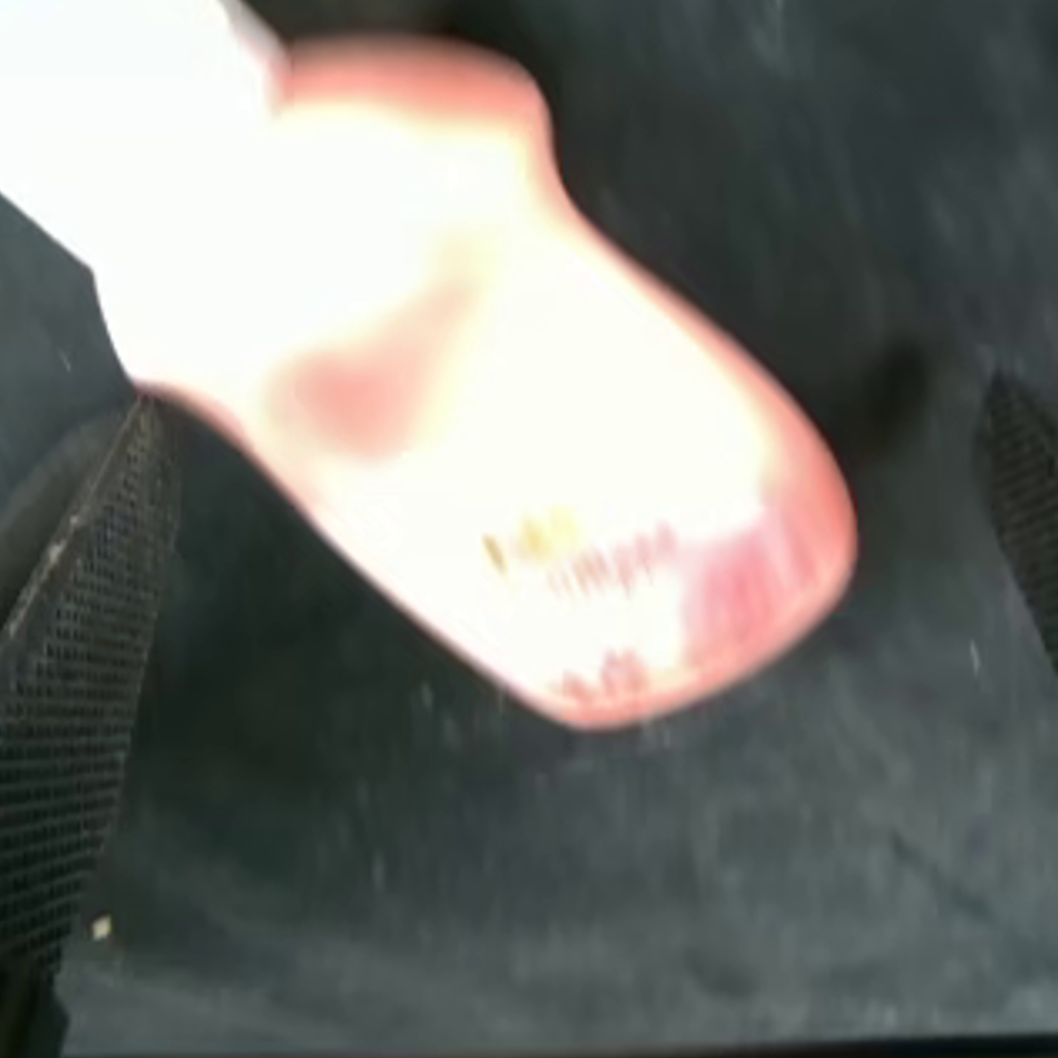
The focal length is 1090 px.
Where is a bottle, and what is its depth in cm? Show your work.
Pixel: (527, 436)
Edge pixels: (235, 440), (557, 178)
Size in pixels = √((557 − 235)² + (440 − 178)²) = 415 px
True size ≈ 4.3 cm
Depth = focal length × true size / size in pixels = 1090 × 4.3 / 415 = 11.3 cm
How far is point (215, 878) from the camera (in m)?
0.234
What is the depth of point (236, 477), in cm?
15.4
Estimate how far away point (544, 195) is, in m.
0.106
